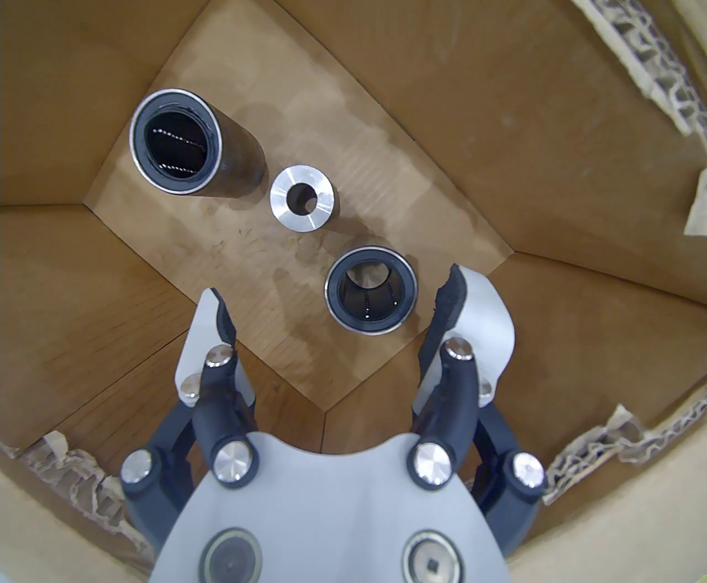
depth reading for pixel x=584, y=411 (inches): 3.5
depth of pixel x=242, y=94 (inches): 7.2
direct distance pixel x=278, y=79–pixel x=466, y=169 (inches): 5.6
pixel x=466, y=169 depth value (inches): 6.2
depth of pixel x=615, y=270 (inches): 4.4
pixel x=242, y=94 → pixel x=615, y=270 length (inches): 9.7
pixel x=278, y=79 observed depth (inches): 7.0
